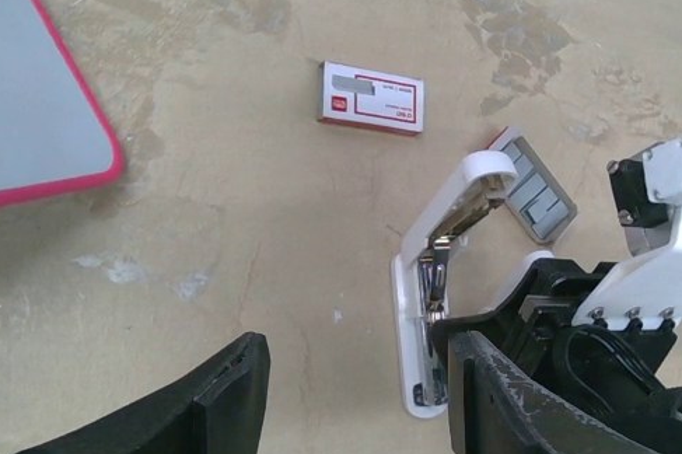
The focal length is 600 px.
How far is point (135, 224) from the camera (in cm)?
33.1
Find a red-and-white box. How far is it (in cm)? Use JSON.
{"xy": [373, 98], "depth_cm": 38.4}
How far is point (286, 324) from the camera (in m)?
0.357
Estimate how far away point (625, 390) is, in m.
0.228
